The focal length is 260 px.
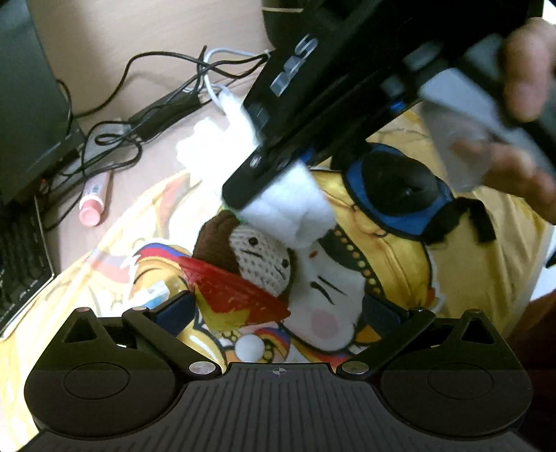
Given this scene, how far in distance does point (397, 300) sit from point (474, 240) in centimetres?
10.8

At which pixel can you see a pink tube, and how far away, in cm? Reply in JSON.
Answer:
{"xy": [93, 200], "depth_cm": 24.6}

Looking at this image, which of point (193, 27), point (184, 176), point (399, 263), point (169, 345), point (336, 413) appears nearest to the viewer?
point (336, 413)

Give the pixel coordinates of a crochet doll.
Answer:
[257, 257]

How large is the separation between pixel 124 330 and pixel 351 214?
0.201 metres

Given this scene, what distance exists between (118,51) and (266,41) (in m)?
0.273

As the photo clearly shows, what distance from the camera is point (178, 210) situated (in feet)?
0.829

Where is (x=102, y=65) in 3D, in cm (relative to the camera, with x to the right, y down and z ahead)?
(-28.1, -25.8, 27.6)

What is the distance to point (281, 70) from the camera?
0.070m

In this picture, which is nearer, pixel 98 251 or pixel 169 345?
pixel 169 345

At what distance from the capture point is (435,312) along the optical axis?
17.5 cm

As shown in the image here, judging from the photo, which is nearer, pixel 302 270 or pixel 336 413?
pixel 336 413

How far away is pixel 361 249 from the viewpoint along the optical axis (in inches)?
8.28

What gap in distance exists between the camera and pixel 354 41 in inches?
2.01

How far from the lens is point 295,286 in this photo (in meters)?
0.197

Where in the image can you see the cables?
(182, 86)

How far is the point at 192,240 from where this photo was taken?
9.12 inches

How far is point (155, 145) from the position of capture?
13.01 inches

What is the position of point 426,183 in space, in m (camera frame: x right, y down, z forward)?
(0.134, -0.043, 0.213)

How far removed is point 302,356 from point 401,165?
18.9cm
